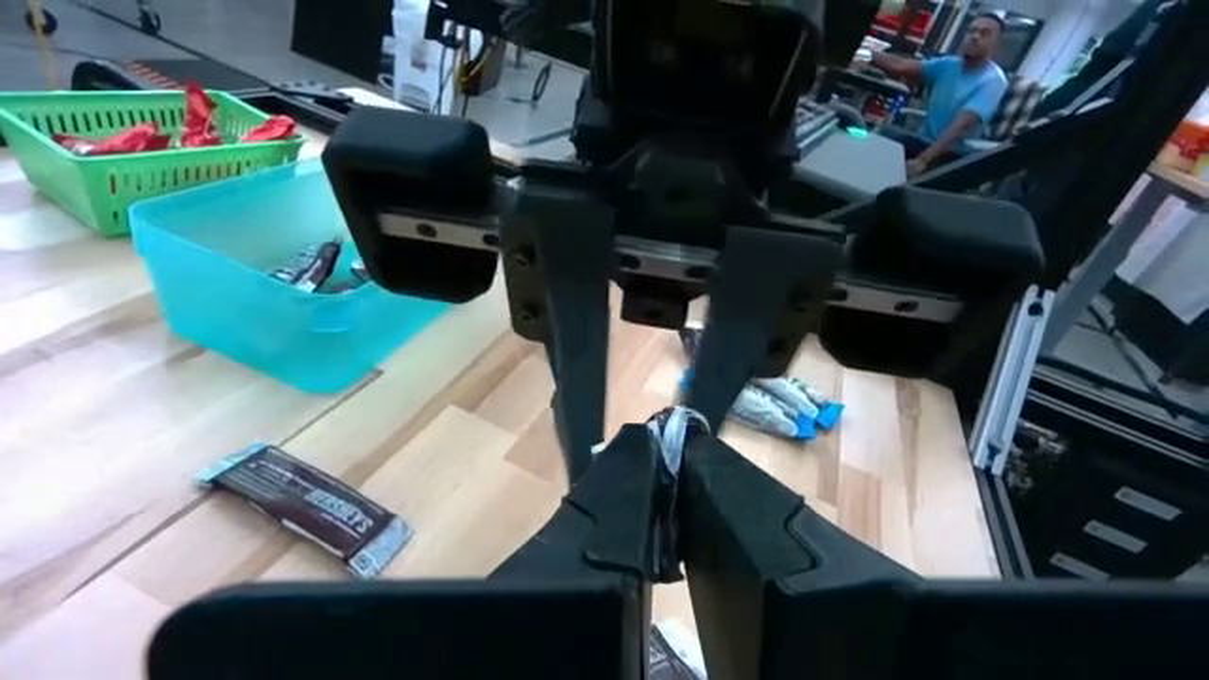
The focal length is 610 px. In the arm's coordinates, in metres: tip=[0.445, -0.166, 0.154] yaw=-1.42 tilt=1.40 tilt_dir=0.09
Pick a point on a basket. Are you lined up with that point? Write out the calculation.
Basket: pixel (223, 229)
Spot straight below the gripper: below the picture
Offset right in the picture ≈ -0.208 m
Offset up in the picture ≈ 0.254 m
Picture right, in the arm's axes = (cos(yaw), sin(yaw)) = (cos(-1.42), sin(-1.42)) = (0.150, -0.989)
Picture up, in the arm's axes = (-sin(yaw), cos(yaw)) = (0.989, 0.150)
Move = offset right × picture right + offset up × picture up = -0.208 × (0.150, -0.989) + 0.254 × (0.989, 0.150) = (0.220, 0.244) m
Target = tip + move = (0.445, -0.166) + (0.220, 0.244) = (0.665, 0.078) m
Distance to move = √(0.220² + 0.244²) = 0.329 m
Lined up (within 0.02 m)? 0.329 ≥ 0.02, so no
